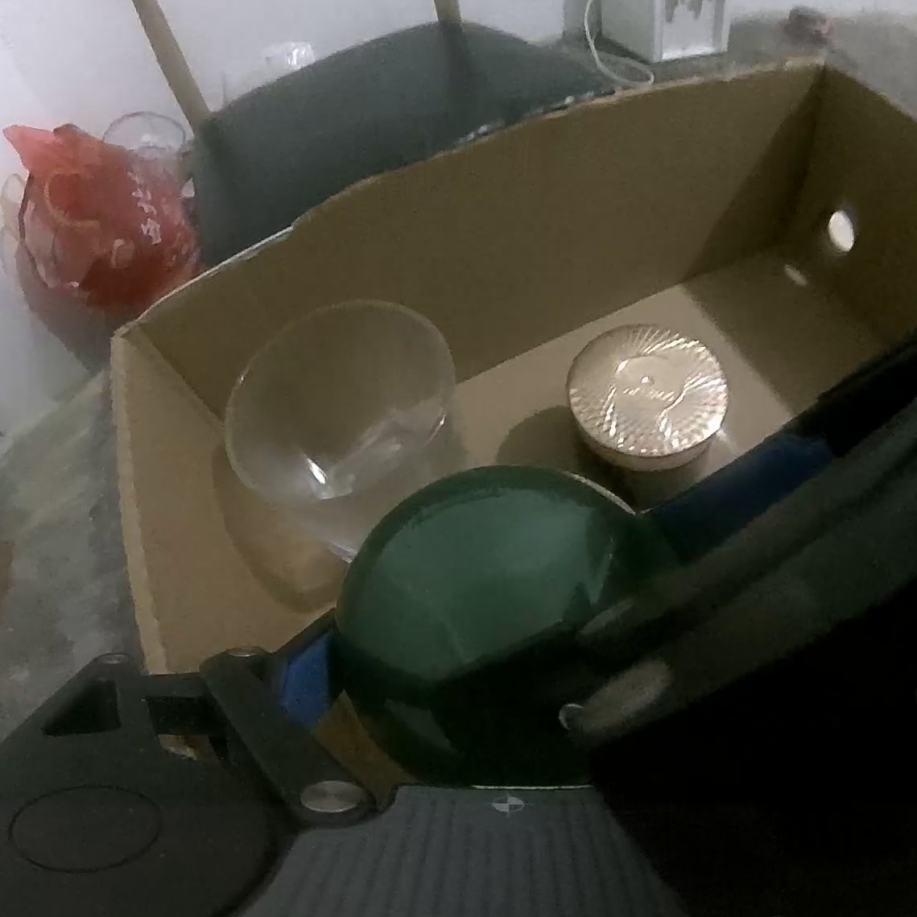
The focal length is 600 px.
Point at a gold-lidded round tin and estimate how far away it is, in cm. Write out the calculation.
Pixel: (646, 398)
Edge pixels: (573, 414), (724, 374)
Apparent size = √((724 - 573)² + (414 - 374)²) = 156 px
Actual size ≈ 5.5 cm
Depth = focal length · actual size / apparent size = 600 · 5.5 / 156 = 21.2 cm
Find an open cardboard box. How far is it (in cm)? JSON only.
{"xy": [589, 189], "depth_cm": 21.9}
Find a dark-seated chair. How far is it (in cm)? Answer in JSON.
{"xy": [380, 101], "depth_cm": 50.0}
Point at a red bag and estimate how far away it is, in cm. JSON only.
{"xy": [99, 221], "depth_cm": 70.2}
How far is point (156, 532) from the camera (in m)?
0.143
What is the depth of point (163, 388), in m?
0.185
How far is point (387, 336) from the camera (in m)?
0.199
